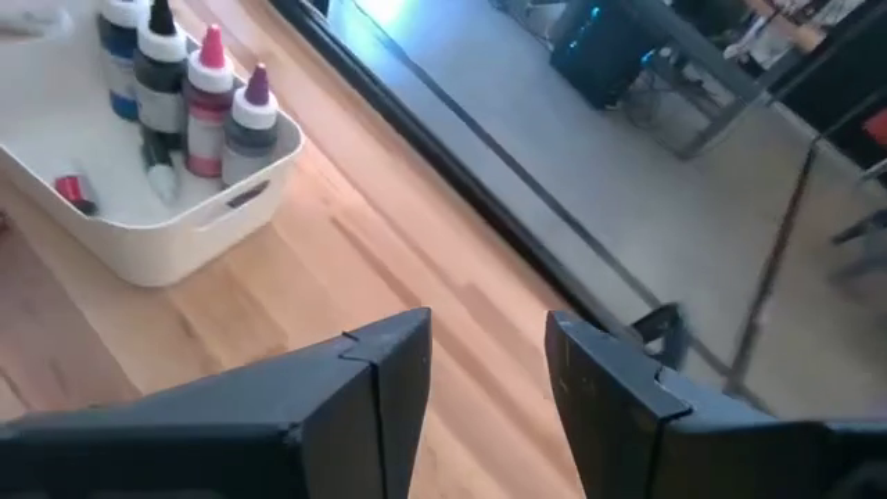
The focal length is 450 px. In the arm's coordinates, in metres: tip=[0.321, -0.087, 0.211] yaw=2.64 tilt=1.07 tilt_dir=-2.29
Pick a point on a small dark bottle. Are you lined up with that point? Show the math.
Small dark bottle: pixel (161, 53)
Going straight down, the gripper lands at: (335, 493)
Offset right in the picture ≈ -0.172 m
Offset up in the picture ≈ 0.233 m
Picture right, in the arm's axes = (cos(yaw), sin(yaw)) = (cos(2.64), sin(2.64)) = (-0.877, 0.481)
Picture up, in the arm's axes = (-sin(yaw), cos(yaw)) = (-0.481, -0.877)
Move = offset right × picture right + offset up × picture up = -0.172 × (-0.877, 0.481) + 0.233 × (-0.481, -0.877) = (0.039, -0.287) m
New position = tip + move = (0.321, -0.087) + (0.039, -0.287) = (0.360, -0.374) m
Length of the move = √(0.039² + (-0.287)²) = 0.290 m
Lined up (within 0.02 m)? 0.290 ≥ 0.02, so no
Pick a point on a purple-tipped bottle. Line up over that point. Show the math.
Purple-tipped bottle: pixel (251, 125)
Going straight down, the gripper lands at: (335, 493)
Offset right in the picture ≈ -0.104 m
Offset up in the picture ≈ 0.194 m
Picture right, in the arm's axes = (cos(yaw), sin(yaw)) = (cos(2.64), sin(2.64)) = (-0.877, 0.481)
Picture up, in the arm's axes = (-sin(yaw), cos(yaw)) = (-0.481, -0.877)
Move = offset right × picture right + offset up × picture up = -0.104 × (-0.877, 0.481) + 0.194 × (-0.481, -0.877) = (-0.002, -0.220) m
New position = tip + move = (0.321, -0.087) + (-0.002, -0.220) = (0.319, -0.307) m
Length of the move = √((-0.002)² + (-0.220)²) = 0.220 m
Lined up before moving (within 0.02 m)? 0.220 ≥ 0.02, so no
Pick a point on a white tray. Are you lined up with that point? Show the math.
White tray: pixel (153, 240)
Going straight down, the gripper lands at: (335, 493)
Offset right in the picture ≈ -0.132 m
Offset up in the picture ≈ 0.106 m
Picture right, in the arm's axes = (cos(yaw), sin(yaw)) = (cos(2.64), sin(2.64)) = (-0.877, 0.481)
Picture up, in the arm's axes = (-sin(yaw), cos(yaw)) = (-0.481, -0.877)
Move = offset right × picture right + offset up × picture up = -0.132 × (-0.877, 0.481) + 0.106 × (-0.481, -0.877) = (0.065, -0.156) m
New position = tip + move = (0.321, -0.087) + (0.065, -0.156) = (0.386, -0.243) m
Length of the move = √(0.065² + (-0.156)²) = 0.169 m
Lined up (within 0.02 m)? 0.169 ≥ 0.02, so no
